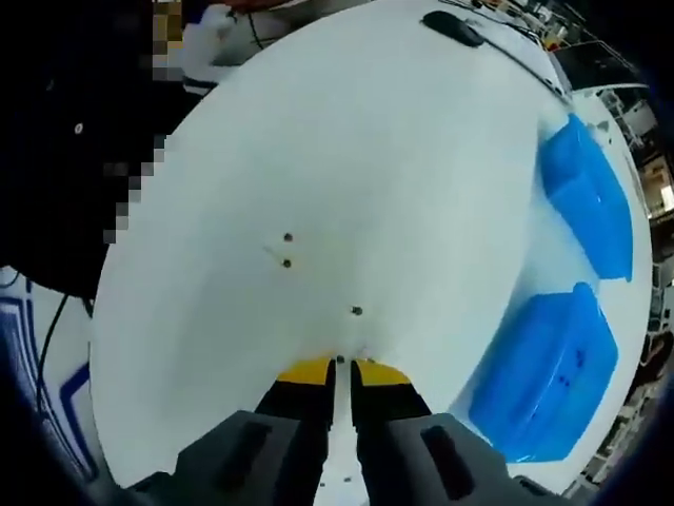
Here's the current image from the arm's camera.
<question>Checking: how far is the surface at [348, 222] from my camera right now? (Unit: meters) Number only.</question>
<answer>0.134</answer>
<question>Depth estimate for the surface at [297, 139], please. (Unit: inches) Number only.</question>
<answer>5.6</answer>
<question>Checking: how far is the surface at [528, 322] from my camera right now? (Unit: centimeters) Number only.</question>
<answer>11.1</answer>
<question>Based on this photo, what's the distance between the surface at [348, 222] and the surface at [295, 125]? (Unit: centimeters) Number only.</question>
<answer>8.6</answer>
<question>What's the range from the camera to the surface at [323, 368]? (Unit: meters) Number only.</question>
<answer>0.096</answer>
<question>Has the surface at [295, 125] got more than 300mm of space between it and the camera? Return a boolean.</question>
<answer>false</answer>
